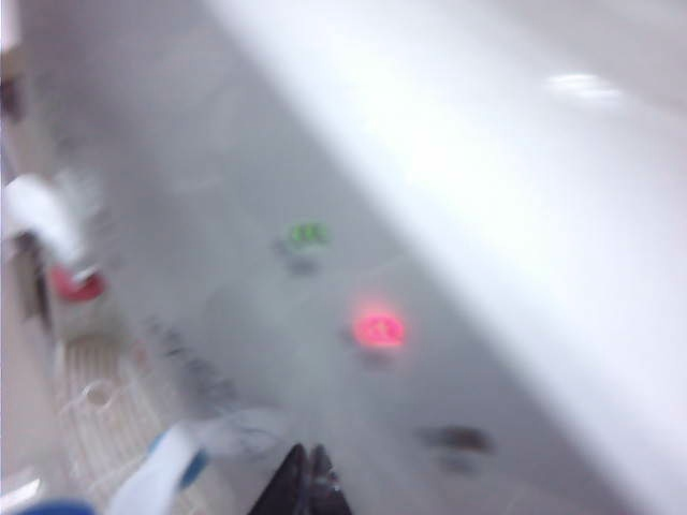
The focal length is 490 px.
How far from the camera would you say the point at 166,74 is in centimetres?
11.6

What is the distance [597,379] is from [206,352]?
0.113m

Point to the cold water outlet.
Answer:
(165, 472)

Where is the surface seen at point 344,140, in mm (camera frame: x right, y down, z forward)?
(-1, -20, 84)

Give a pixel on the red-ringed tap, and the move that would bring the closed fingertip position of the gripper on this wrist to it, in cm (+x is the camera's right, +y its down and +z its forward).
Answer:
(76, 284), offset (-12.3, -2.3, 14.2)

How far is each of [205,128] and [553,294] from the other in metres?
0.081

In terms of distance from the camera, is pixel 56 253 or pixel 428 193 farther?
pixel 56 253

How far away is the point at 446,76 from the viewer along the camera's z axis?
10.2cm

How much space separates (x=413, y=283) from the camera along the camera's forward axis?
8.0cm

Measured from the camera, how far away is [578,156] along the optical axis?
0.102 meters

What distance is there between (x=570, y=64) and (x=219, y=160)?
9.0cm

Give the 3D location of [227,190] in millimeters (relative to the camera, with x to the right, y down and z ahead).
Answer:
(-28, -15, 112)

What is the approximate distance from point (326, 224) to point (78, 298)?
0.203 m

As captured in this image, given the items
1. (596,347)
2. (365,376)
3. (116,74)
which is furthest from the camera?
(116,74)

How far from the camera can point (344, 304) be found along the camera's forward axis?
9.4 centimetres

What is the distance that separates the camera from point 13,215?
228 millimetres

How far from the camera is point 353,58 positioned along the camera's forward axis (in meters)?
0.093

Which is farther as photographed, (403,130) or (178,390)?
(178,390)

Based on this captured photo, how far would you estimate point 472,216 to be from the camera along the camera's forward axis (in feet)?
0.260
